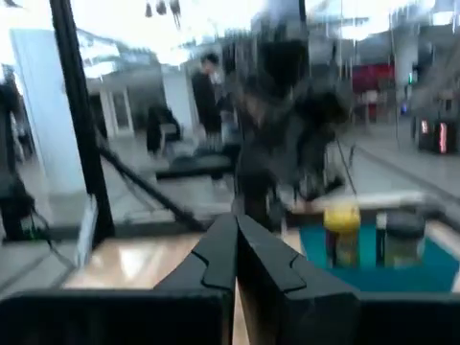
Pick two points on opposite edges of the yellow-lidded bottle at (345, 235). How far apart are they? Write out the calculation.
Physical span ≈ 4.3 cm
Endpoints: (326, 235), (357, 235)
Apparent span = 357 − 326 = 31 px
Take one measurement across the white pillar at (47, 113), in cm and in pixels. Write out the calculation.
Physical span ≈ 192.2 cm
Endpoints: (30, 29), (64, 194)
Apparent span = √((64 − 30)² + (194 − 29)²) = 168 px
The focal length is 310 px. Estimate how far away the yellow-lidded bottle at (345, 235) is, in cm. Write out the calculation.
Depth = focal length × physical span ÷ apparent span = 310 × 4.3 ÷ 31 = 43.0 cm
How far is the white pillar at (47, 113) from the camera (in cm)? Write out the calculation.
Depth = focal length × physical span ÷ apparent span = 310 × 192.2 ÷ 168 = 354.7 cm
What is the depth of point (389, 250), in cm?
42.1
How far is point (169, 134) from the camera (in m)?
3.939
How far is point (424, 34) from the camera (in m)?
4.262
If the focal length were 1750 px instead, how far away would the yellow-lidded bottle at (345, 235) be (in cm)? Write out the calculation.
Depth = focal length × physical span ÷ apparent span = 1750 × 4.3 ÷ 31 = 242.7 cm
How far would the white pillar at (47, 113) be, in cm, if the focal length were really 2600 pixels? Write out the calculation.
Depth = focal length × physical span ÷ apparent span = 2600 × 192.2 ÷ 168 = 2974.5 cm
